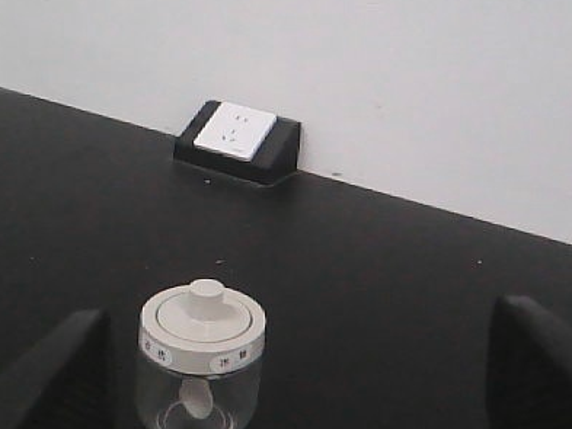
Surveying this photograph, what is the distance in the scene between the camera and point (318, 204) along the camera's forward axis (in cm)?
88.3

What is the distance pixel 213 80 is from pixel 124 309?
1.566ft

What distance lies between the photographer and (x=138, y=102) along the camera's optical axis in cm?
108.3

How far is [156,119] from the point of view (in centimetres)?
108.0

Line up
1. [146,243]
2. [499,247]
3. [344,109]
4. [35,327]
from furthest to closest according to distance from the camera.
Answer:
[344,109] → [499,247] → [146,243] → [35,327]

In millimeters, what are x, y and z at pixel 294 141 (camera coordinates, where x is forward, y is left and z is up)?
(964, -12, 99)

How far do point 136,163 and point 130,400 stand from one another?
18.55 inches

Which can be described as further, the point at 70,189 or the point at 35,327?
the point at 70,189

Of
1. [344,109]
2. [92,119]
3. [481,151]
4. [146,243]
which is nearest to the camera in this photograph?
[146,243]

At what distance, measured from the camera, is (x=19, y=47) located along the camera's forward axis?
1.155 metres

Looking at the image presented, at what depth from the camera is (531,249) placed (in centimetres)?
82.7

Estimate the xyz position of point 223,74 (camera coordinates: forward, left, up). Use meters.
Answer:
(1.004, 0.088, 0.198)

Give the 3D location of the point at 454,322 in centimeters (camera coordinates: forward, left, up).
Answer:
(66.3, -15.5, -9.8)

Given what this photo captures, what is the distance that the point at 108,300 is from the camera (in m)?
0.632

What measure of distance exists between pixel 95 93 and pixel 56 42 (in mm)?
102

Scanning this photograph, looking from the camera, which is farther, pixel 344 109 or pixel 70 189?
pixel 344 109

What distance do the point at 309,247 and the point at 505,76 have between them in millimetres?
313

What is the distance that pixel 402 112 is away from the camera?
2.969ft

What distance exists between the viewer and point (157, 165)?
0.946m

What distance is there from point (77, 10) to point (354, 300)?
677 millimetres

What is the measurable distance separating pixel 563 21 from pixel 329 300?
41.5 cm

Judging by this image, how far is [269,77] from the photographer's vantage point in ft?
3.193

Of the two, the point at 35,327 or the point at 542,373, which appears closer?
the point at 542,373
